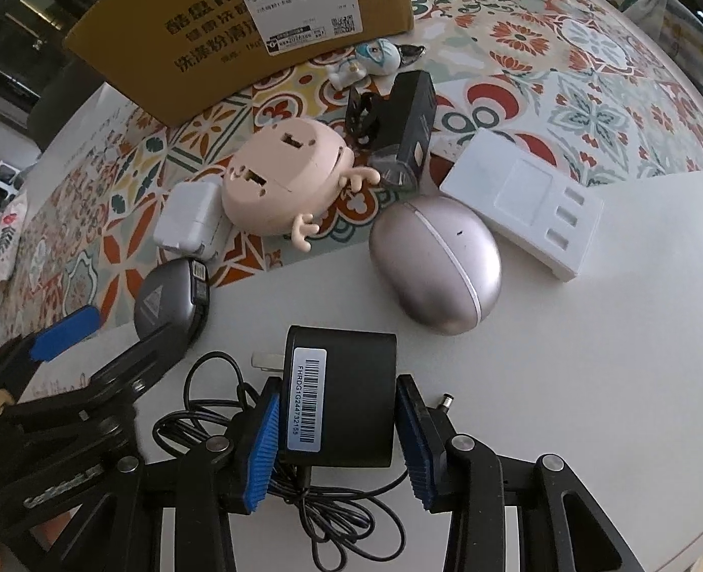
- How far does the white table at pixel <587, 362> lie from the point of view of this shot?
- ~11.1 centimetres
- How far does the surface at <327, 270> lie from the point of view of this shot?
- ~15.2 centimetres
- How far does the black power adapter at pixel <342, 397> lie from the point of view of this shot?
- ~10.2 centimetres
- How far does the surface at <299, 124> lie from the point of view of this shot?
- ~14.0 centimetres
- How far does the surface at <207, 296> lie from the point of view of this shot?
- ~15.8 centimetres
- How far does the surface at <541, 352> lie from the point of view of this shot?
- ~11.8 centimetres
